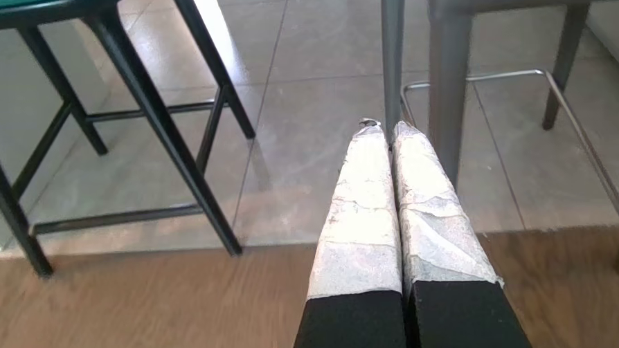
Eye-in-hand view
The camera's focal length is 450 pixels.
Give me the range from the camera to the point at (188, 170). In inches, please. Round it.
31
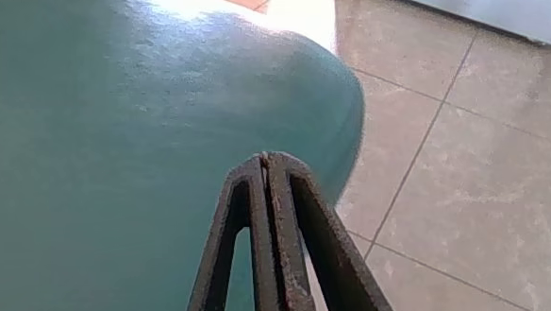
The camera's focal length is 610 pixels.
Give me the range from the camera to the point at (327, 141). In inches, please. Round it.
10
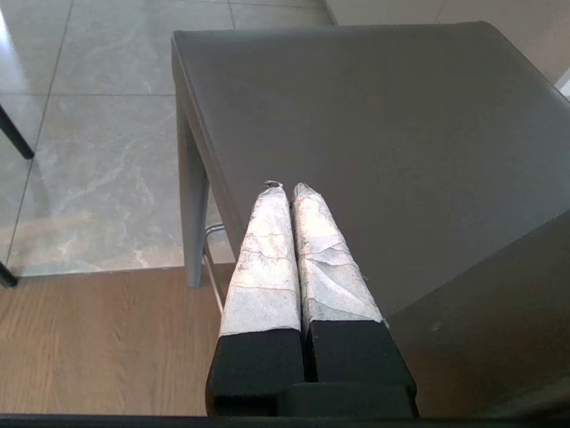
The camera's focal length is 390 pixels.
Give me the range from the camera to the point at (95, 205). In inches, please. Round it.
36
